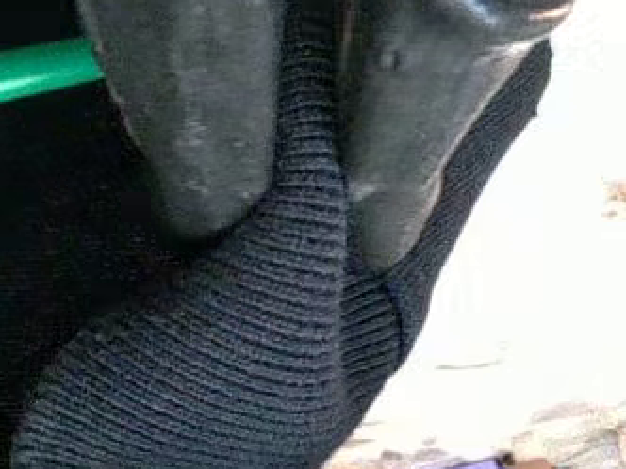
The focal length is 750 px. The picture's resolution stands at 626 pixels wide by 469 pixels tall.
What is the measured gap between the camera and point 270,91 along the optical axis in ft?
0.207

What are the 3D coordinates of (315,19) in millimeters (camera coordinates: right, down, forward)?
(0, -19, 68)

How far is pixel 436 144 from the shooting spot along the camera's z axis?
6.8cm

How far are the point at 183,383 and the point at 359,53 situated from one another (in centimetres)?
3.6

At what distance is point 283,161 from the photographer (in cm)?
7.1

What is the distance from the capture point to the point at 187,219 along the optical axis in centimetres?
7.5

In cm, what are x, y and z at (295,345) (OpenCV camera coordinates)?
(-0.2, 1.1, 7.5)

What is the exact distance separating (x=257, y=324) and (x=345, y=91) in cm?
2.4

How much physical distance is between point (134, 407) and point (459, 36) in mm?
46

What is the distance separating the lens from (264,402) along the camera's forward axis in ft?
0.252

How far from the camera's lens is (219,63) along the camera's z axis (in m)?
0.059

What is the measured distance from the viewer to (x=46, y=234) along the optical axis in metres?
0.110

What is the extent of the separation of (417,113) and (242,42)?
0.053 feet

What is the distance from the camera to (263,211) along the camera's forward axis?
0.073 meters

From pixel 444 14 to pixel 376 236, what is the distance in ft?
0.098

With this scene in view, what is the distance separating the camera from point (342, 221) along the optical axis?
7.4 centimetres

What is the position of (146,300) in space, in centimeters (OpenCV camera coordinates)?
(-1.8, 0.7, 7.7)
